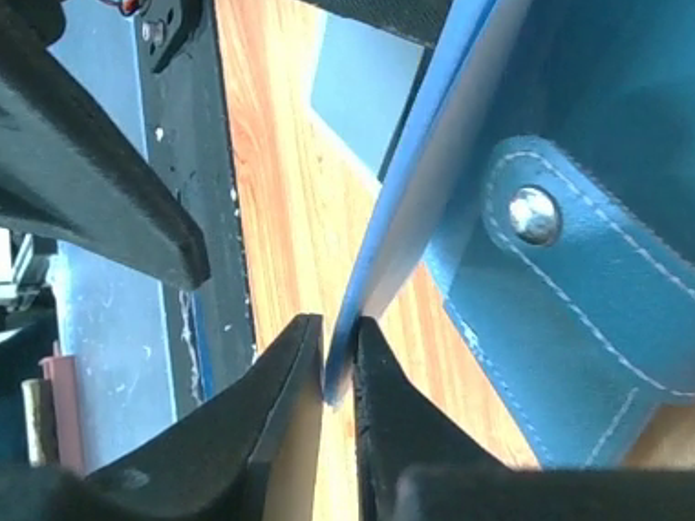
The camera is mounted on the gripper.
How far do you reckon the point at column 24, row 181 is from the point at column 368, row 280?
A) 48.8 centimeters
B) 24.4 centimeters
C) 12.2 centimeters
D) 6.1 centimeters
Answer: D
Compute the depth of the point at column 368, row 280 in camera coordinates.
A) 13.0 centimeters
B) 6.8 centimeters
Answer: A
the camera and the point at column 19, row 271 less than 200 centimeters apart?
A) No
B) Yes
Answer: B
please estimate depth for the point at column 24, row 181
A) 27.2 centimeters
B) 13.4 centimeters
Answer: B
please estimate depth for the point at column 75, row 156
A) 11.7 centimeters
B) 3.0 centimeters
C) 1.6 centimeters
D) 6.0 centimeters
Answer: A
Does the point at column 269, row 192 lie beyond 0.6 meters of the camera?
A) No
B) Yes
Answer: A
